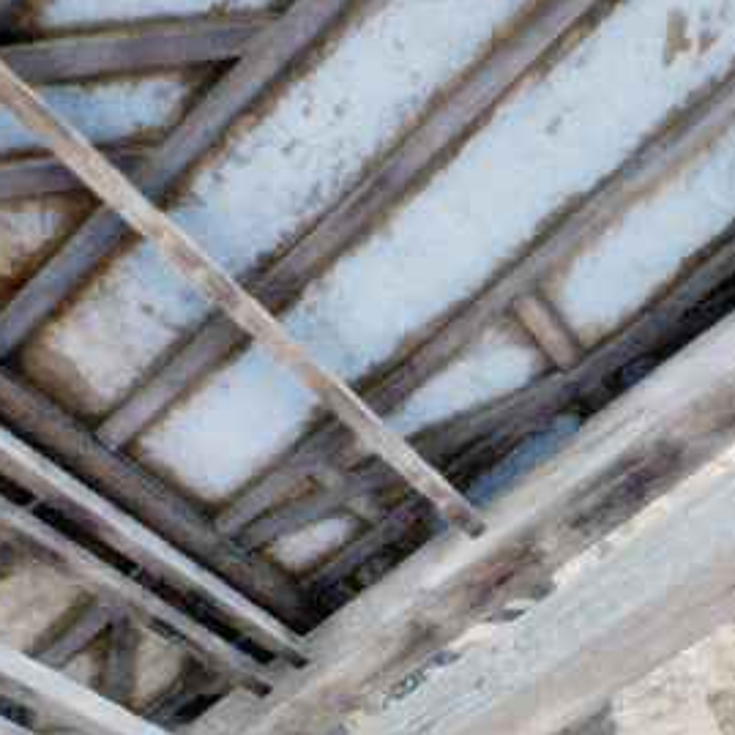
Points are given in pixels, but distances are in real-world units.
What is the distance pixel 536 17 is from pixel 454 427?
4.14ft

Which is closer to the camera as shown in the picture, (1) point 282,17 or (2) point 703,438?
(1) point 282,17

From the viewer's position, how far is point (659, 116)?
110 inches

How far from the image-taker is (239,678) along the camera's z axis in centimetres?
318

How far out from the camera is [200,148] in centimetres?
262

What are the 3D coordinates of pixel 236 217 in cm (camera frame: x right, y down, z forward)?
(-38, -41, 275)

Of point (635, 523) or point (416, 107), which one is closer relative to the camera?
point (416, 107)

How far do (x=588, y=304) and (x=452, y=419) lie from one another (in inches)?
23.7

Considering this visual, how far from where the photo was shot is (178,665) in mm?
3468

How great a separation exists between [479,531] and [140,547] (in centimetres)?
116

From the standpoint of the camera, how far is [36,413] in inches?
112

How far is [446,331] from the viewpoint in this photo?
2.96 m

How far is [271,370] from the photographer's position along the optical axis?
297 cm

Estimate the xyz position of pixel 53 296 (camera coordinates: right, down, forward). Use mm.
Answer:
(-919, -179, 2724)

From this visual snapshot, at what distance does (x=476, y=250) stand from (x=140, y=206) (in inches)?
41.1

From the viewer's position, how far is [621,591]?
2441 millimetres

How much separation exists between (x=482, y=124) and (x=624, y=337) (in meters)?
0.87

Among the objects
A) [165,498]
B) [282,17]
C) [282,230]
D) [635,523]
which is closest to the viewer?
[282,17]

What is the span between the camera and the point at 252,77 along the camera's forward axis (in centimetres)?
256

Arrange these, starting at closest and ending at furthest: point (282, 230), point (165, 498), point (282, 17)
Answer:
point (282, 17), point (282, 230), point (165, 498)

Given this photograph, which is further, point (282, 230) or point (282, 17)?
point (282, 230)

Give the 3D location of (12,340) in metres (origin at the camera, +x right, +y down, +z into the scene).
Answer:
(-1.06, -0.05, 2.76)

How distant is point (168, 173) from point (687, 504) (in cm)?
175
